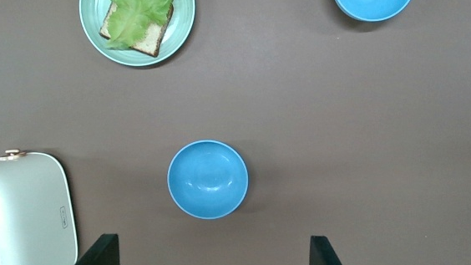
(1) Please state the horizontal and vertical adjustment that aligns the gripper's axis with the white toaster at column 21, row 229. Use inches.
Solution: Left 11.7 inches / down 4.7 inches.
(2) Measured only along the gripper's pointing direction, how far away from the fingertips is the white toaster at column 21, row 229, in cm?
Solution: About 28.3 centimetres.
